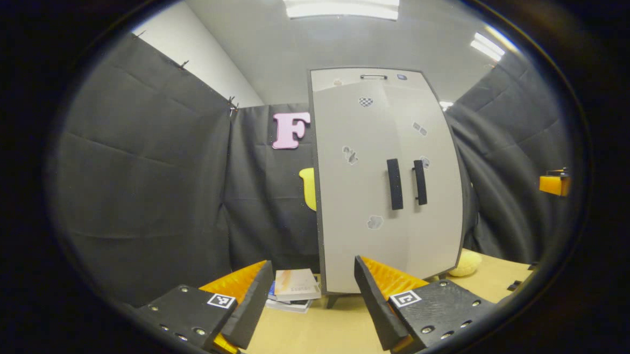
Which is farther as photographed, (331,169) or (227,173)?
(227,173)

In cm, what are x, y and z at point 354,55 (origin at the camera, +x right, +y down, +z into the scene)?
(52.8, -175.1, 162.7)

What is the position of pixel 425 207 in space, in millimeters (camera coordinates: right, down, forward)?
(335, 107, 438)

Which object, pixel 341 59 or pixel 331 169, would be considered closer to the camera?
pixel 331 169

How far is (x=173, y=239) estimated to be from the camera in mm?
525

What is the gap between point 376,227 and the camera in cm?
44.2

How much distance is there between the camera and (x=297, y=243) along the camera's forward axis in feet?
3.060

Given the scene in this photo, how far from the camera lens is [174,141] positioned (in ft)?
2.022

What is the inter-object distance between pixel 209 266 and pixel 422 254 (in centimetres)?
98.2

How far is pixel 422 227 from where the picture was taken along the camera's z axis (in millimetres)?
430

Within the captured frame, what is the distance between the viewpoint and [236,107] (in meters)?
1.119

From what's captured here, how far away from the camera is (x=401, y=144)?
470 millimetres

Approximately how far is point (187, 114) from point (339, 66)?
83.0 cm

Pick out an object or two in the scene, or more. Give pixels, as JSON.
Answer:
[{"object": "tall grey two-door cabinet", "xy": [388, 193]}]

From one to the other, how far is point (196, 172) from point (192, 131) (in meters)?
0.264

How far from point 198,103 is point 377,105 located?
98.4cm

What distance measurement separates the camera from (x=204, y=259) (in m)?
0.662
